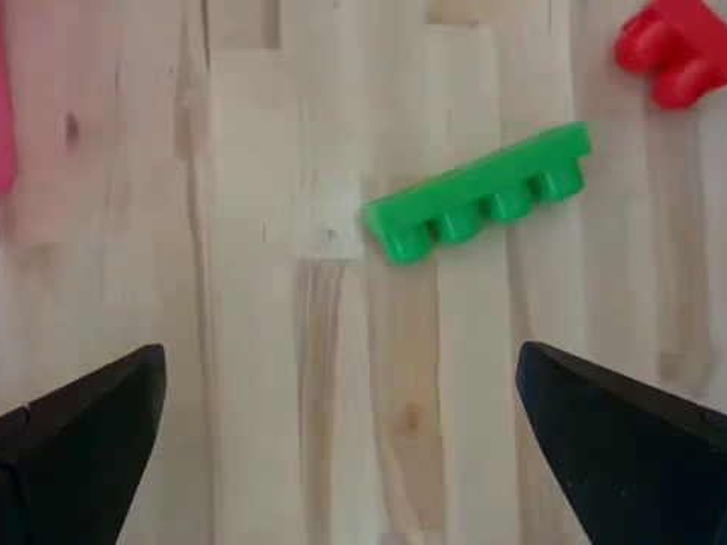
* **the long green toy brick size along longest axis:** 0.126 m.
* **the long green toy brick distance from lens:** 0.267 m.
